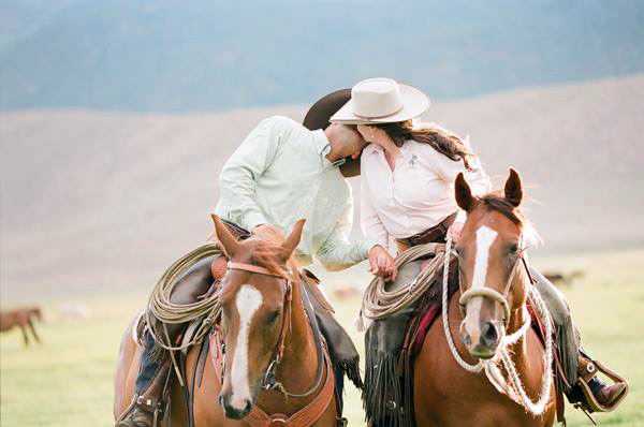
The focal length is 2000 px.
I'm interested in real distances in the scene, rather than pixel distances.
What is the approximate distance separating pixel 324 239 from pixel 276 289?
3747 mm

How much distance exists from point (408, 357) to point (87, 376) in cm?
2448

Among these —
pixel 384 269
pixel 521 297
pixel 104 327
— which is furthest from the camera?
pixel 104 327

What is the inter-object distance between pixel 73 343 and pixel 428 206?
35.2m

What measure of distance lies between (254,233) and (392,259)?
1855 mm

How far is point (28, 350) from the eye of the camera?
45.2 meters

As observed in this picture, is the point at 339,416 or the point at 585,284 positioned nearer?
the point at 339,416

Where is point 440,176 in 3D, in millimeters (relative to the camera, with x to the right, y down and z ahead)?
(754, -236, 12742)

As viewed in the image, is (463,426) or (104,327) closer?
(463,426)

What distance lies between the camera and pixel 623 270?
6431 cm

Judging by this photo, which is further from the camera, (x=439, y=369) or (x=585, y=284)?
(x=585, y=284)

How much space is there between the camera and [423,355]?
11766 millimetres

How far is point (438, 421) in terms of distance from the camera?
1148cm

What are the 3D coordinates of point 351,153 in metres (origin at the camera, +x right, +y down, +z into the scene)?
(0.20, -0.40, 13.41)

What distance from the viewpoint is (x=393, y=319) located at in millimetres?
11930

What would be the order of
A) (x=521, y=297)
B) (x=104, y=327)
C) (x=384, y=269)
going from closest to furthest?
(x=521, y=297) → (x=384, y=269) → (x=104, y=327)

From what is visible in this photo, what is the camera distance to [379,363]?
469 inches

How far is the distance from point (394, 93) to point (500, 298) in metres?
3.51

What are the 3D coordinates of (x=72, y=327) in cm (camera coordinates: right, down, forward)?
(-697, 319, 5594)

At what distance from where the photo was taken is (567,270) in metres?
66.9

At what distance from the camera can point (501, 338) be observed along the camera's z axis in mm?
9805

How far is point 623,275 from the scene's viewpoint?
2403 inches

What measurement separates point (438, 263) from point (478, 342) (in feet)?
7.49
